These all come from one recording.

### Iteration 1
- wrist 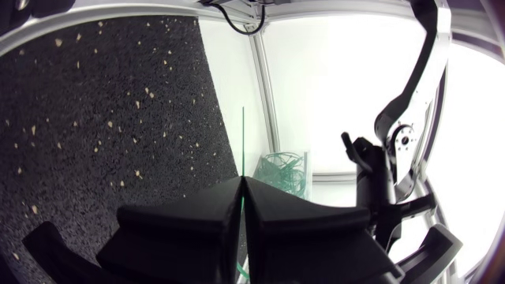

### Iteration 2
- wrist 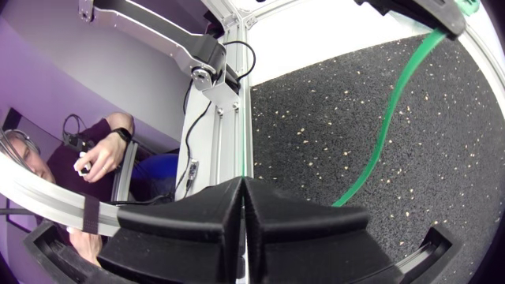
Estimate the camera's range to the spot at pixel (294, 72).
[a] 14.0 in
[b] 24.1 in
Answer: [a] 14.0 in
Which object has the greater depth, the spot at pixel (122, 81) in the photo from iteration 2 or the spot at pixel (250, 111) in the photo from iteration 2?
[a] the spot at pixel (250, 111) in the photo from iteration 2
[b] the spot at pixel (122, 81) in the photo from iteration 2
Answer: [b] the spot at pixel (122, 81) in the photo from iteration 2
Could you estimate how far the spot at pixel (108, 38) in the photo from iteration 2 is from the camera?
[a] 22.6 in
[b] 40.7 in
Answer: [b] 40.7 in
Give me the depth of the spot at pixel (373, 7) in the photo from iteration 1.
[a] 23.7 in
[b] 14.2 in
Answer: [b] 14.2 in
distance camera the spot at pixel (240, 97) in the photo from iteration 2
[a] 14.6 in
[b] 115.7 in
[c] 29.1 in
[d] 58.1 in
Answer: [a] 14.6 in
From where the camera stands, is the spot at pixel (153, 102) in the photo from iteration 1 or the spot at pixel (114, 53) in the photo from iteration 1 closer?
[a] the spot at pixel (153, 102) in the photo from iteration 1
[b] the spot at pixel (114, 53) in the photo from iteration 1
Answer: [b] the spot at pixel (114, 53) in the photo from iteration 1
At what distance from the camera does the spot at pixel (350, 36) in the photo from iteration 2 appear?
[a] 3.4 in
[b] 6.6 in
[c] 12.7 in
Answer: [c] 12.7 in
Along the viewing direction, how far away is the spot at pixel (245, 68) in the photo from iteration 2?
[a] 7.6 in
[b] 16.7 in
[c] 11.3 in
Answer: [b] 16.7 in
